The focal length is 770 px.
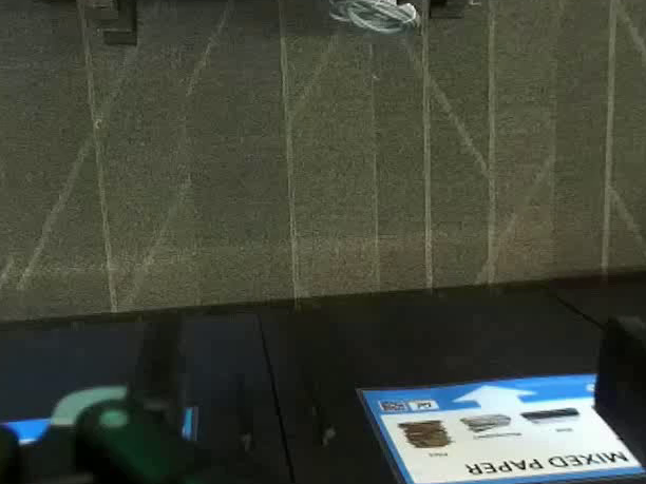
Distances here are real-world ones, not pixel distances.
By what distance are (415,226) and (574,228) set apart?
5.92 inches

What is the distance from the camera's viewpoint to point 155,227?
2.284ft

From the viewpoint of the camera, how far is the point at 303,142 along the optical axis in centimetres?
69.7

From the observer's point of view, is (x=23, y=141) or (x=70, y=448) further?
(x=23, y=141)

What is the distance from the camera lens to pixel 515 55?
27.75 inches

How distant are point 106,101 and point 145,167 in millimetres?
67

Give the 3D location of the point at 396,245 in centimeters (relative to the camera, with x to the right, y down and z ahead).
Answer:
(6.7, 0.3, 72.9)

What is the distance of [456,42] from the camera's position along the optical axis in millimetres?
695

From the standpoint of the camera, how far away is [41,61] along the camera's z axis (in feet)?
2.143

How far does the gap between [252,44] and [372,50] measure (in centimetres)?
10.5

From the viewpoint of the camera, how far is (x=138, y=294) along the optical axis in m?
0.708

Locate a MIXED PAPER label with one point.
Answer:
(509, 434)

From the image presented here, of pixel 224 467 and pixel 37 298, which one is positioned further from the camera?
pixel 37 298

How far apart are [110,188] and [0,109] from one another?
0.385 ft

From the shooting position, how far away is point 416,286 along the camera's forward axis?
0.736 meters

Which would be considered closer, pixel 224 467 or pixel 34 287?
pixel 224 467

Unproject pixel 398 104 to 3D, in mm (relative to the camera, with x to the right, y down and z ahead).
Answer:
(66, -123, 701)

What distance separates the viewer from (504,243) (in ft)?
2.435
